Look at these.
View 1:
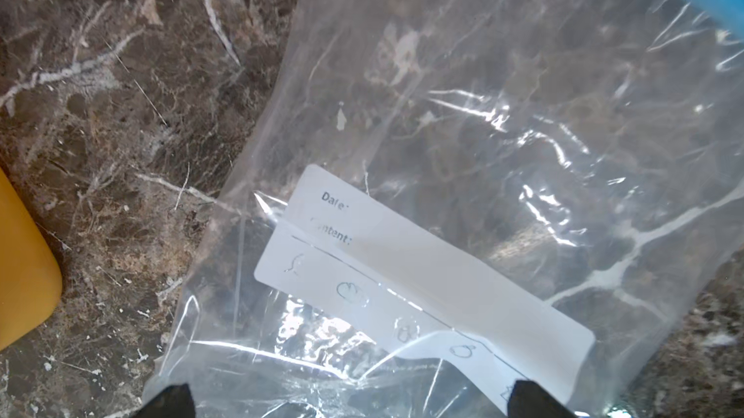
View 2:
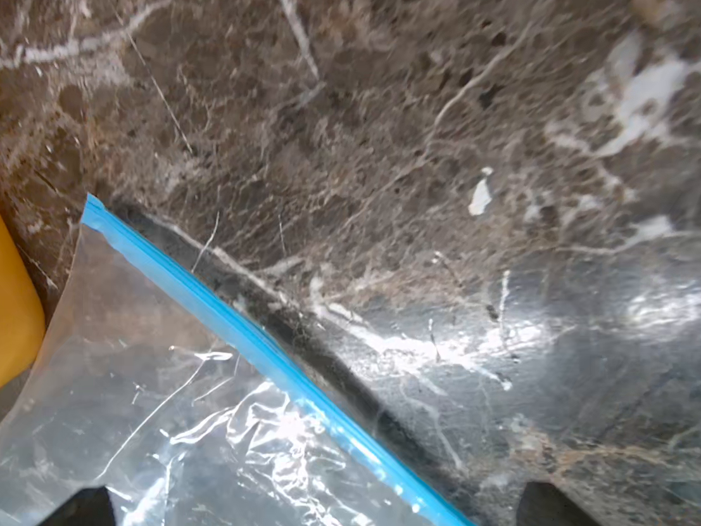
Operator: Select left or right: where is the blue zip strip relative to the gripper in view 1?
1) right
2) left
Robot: 1
